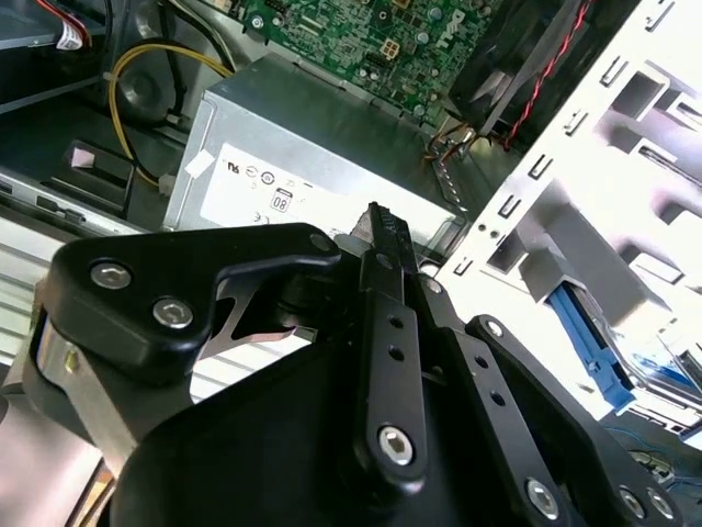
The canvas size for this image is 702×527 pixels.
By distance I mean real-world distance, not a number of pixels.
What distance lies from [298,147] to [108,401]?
0.514 feet

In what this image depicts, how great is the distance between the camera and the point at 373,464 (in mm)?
59

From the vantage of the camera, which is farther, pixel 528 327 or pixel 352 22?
pixel 528 327

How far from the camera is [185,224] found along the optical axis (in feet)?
0.745

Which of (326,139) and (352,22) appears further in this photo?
(352,22)

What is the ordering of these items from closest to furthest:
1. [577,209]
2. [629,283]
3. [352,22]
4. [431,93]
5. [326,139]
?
[326,139]
[629,283]
[352,22]
[431,93]
[577,209]

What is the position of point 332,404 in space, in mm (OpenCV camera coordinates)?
(-3, 25, 75)

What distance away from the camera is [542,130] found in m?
0.190

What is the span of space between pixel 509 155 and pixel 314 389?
178 millimetres

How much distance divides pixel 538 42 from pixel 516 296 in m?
0.293

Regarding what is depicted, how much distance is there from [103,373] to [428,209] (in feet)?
0.568

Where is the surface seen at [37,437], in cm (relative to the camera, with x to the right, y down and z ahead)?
(-29.4, 16.6, 40.4)

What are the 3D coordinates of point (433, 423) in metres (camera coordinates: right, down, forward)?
(0.016, 0.030, 0.081)

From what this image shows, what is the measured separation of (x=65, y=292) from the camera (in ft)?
0.227

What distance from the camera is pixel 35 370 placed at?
0.083m

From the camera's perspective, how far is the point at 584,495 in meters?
0.079

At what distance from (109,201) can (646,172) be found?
0.396 meters

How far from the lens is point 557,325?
1.491 ft

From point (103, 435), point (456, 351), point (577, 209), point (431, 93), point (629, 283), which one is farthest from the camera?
point (577, 209)

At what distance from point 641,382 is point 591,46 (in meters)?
0.225

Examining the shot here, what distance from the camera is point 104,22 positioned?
0.998ft

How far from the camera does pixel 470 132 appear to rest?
280mm

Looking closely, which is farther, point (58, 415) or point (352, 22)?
point (352, 22)
